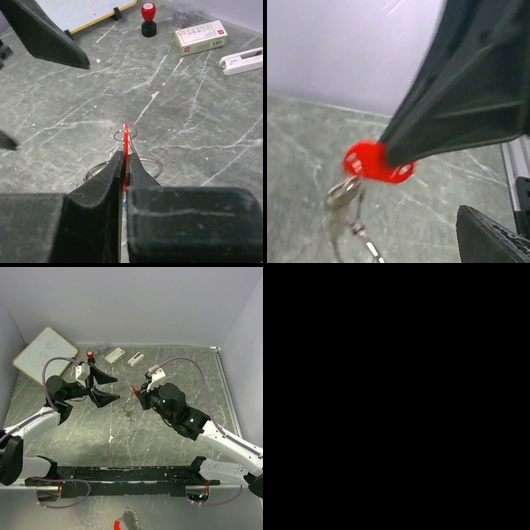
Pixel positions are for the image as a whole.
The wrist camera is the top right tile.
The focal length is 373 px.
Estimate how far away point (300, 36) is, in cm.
74.2
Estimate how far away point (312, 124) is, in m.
0.70
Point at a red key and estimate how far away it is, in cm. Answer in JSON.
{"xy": [377, 161], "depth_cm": 20.7}
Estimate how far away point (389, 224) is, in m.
0.53
